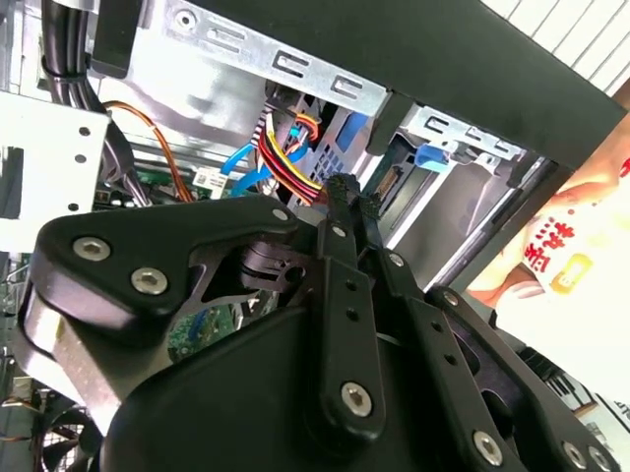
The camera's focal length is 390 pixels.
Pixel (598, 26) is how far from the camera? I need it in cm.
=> 37.2 cm
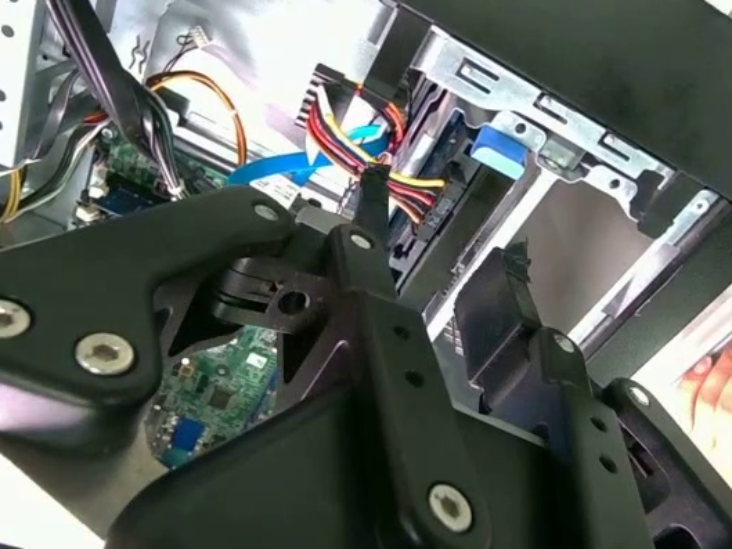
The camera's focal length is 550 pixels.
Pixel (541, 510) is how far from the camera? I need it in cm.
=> 7.7 cm
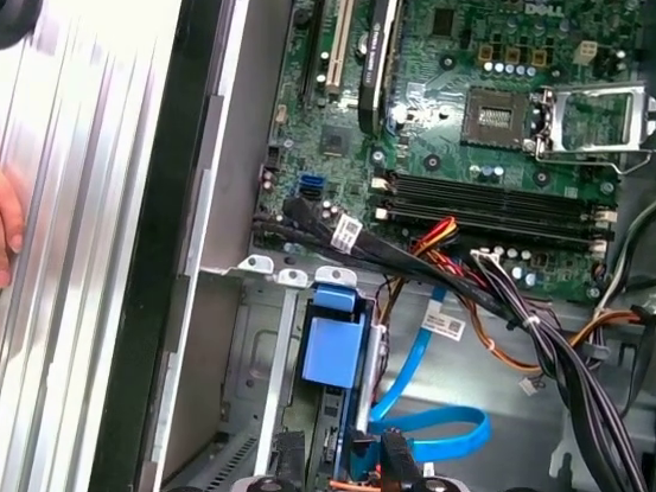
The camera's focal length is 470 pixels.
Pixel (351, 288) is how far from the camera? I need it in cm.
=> 19.5 cm
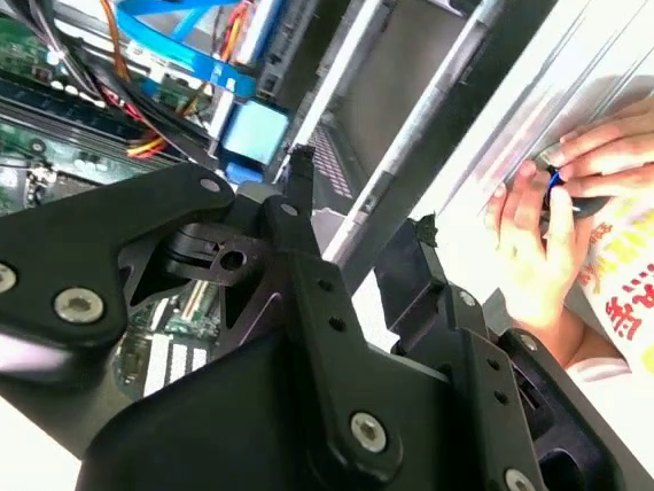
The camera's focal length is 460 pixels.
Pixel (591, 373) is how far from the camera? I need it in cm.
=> 61.7 cm
